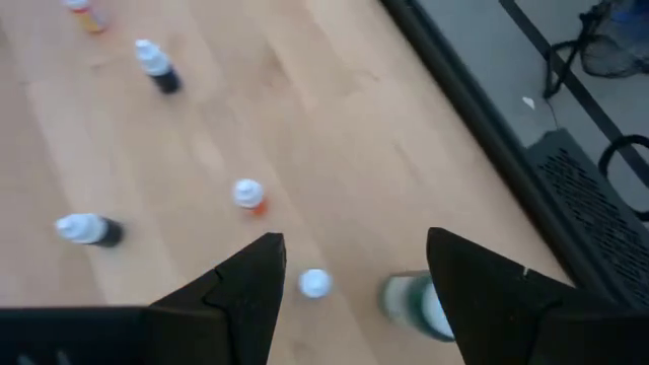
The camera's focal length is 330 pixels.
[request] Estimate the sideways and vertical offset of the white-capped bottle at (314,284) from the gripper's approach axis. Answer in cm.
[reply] 1.8cm left, 6.5cm down
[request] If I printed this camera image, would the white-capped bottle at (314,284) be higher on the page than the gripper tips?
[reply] no
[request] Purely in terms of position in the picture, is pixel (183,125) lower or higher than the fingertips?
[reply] higher
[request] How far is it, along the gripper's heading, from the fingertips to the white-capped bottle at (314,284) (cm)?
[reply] 6.2cm
